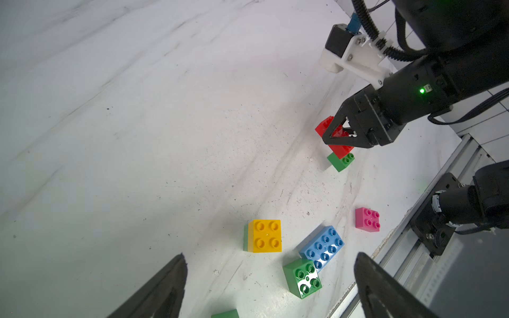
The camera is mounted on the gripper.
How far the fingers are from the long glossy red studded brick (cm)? 23.6
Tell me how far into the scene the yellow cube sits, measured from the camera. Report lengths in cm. 19.1
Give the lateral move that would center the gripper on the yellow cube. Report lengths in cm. 0.4 right
